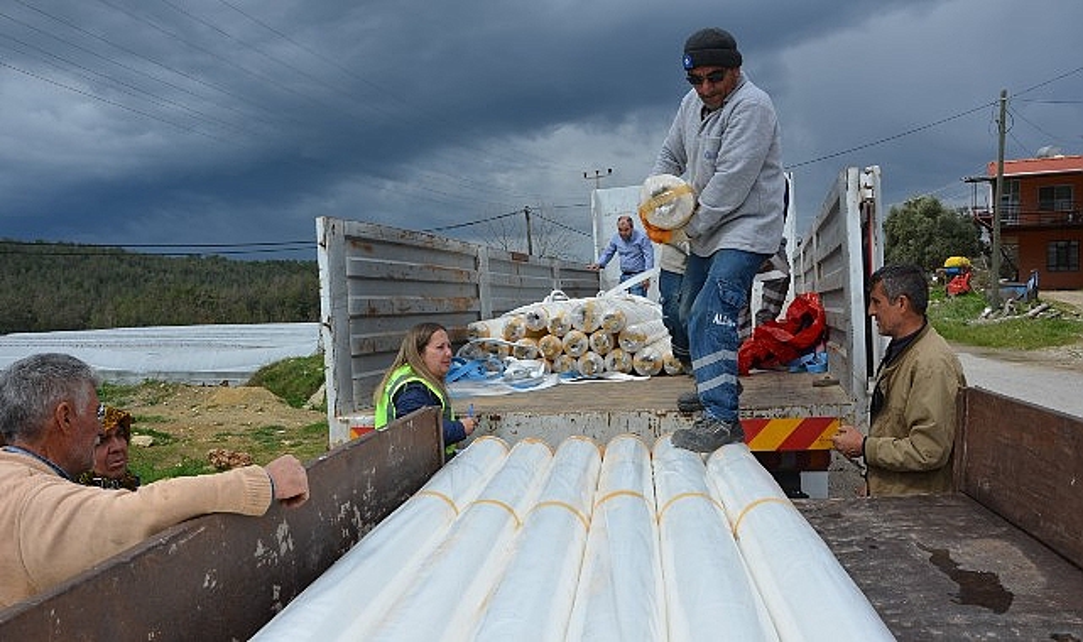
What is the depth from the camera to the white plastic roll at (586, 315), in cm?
580.9
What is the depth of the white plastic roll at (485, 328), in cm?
610.5
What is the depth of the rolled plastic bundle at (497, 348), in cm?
593.0
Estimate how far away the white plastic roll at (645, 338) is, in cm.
575.4
